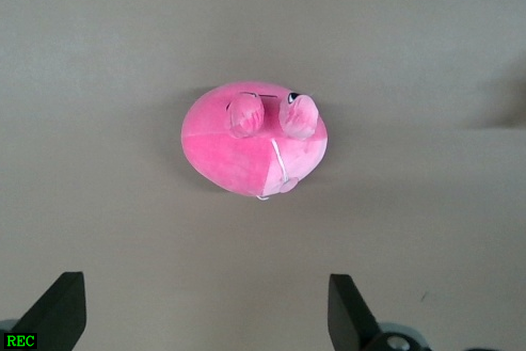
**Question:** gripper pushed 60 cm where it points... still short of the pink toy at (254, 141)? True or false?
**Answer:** false

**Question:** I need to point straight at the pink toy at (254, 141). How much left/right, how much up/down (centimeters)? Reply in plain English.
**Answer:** The alignment correction needed for the pink toy at (254, 141) in the end effector's frame is 3.5 cm right and 3.6 cm up.

